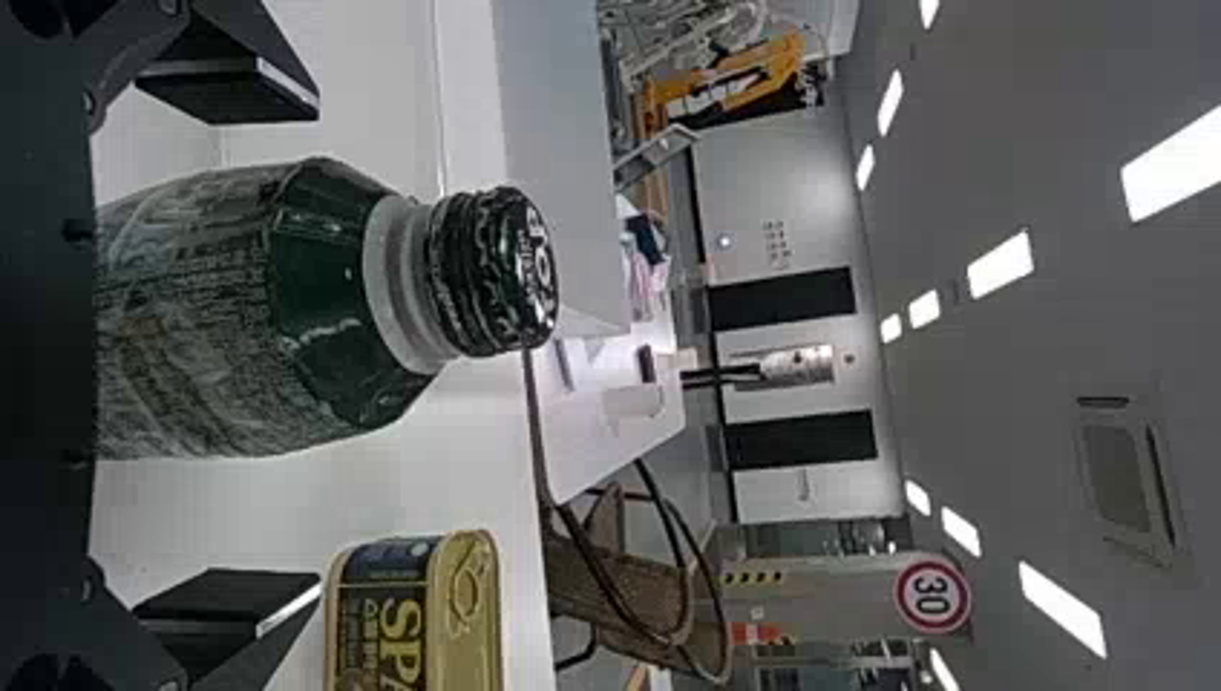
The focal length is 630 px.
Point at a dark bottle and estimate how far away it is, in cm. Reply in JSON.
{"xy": [298, 289], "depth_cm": 13.0}
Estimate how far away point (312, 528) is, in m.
0.253
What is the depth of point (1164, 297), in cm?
275.2
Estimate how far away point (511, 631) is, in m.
0.409
